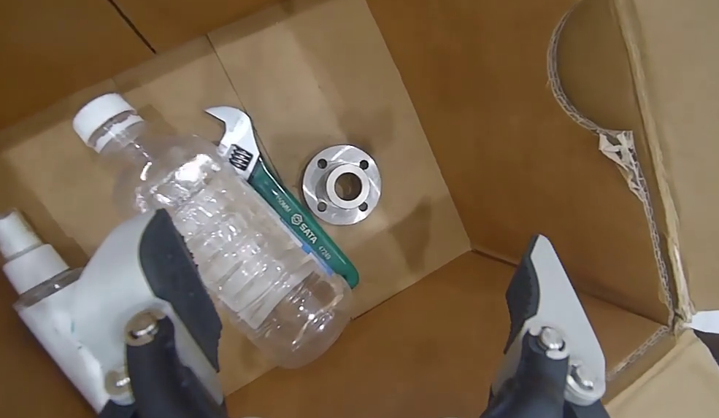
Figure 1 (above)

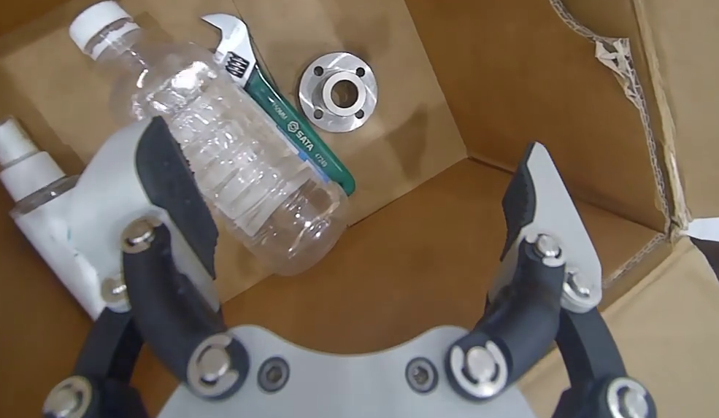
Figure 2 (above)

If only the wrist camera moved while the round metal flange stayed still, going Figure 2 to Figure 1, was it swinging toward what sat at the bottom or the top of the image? the top
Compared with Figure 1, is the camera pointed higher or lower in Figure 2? lower
